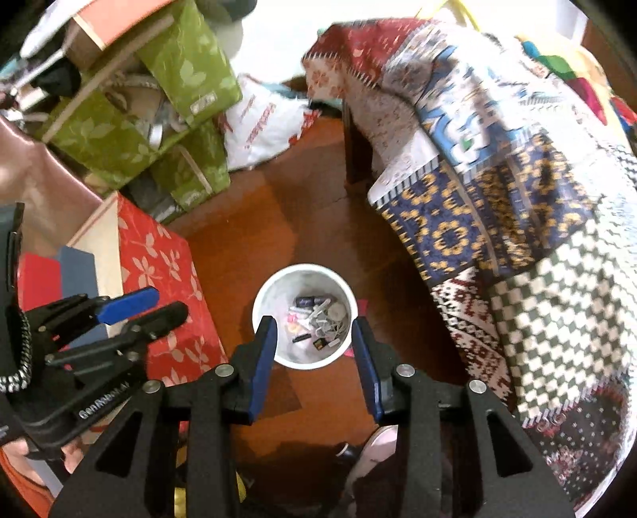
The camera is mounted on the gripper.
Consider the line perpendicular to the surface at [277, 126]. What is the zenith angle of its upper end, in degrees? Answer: 82°
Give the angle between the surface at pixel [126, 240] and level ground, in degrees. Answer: 88°
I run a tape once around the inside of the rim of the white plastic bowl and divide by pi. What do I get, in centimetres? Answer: 16.8 centimeters
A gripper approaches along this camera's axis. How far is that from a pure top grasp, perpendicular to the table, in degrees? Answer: 19°
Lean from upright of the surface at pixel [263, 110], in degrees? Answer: 25°
